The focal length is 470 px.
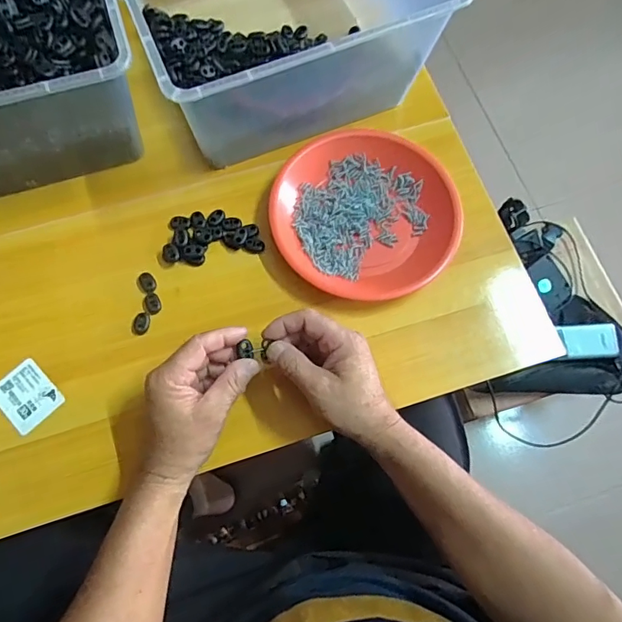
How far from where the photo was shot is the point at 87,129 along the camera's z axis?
46.4 cm

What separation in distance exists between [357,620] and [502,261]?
1.225ft

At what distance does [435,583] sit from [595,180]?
1.139 meters

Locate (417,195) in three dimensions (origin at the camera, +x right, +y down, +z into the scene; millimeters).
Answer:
(117, -127, 527)

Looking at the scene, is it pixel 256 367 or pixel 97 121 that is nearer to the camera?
pixel 256 367

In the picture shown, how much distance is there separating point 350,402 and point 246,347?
10.3 cm

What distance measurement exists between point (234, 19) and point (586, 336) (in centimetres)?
67.3

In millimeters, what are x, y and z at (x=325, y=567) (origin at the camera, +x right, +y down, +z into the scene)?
(13, 244, 445)

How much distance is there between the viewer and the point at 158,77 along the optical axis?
389 millimetres

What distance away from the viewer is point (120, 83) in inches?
18.07

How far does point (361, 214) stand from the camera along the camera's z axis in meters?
0.509

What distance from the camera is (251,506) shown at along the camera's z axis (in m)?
1.001

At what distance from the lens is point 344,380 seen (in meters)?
0.390

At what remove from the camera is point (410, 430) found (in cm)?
39.6

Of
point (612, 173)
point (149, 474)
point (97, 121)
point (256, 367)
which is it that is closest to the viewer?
point (149, 474)

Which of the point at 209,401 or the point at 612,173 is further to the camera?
the point at 612,173

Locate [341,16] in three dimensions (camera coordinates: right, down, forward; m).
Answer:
(0.038, -0.381, 0.619)

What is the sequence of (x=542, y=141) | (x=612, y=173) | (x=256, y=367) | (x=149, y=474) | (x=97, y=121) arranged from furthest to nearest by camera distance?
(x=542, y=141), (x=612, y=173), (x=97, y=121), (x=256, y=367), (x=149, y=474)

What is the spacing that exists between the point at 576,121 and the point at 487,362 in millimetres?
927

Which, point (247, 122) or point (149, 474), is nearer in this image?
point (149, 474)

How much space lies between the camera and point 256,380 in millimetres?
453

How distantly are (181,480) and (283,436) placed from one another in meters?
0.104

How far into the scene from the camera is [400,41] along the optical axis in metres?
0.489
